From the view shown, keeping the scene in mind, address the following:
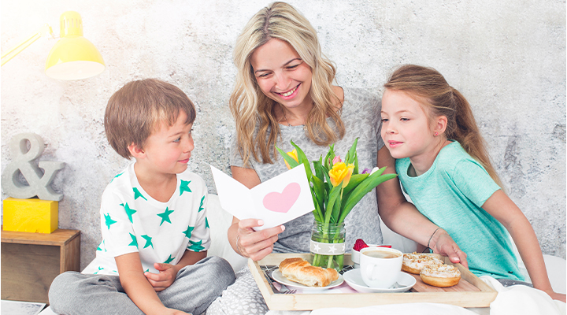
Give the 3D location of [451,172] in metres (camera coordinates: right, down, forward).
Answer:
(0.55, 0.05, 1.26)

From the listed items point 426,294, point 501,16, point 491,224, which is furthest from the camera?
point 501,16

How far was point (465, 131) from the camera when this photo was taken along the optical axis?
144 cm

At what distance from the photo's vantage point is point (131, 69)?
1985mm

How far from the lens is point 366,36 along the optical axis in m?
1.94

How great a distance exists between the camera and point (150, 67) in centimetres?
198

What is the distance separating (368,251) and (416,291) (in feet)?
0.47

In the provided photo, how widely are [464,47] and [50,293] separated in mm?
2031

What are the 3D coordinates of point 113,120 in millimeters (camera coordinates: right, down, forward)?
(-575, -124, 1303)

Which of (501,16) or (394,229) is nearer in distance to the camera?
(394,229)

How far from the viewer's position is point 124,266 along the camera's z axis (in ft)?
3.83

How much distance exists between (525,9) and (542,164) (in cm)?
79

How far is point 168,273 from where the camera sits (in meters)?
1.24

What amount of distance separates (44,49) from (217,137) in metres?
1.01

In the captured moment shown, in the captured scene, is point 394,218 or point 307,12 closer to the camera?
point 394,218

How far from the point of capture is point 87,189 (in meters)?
2.07

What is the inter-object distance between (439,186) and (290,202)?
0.71 meters

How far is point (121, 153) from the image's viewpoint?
1345 mm

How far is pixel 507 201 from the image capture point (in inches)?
45.9

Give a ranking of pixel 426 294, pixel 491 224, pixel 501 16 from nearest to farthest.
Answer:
pixel 426 294 → pixel 491 224 → pixel 501 16

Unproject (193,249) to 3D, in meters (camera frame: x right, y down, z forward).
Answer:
(-0.34, 0.34, 1.44)

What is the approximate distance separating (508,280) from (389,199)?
451 mm

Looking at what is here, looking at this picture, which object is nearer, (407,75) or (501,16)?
(407,75)
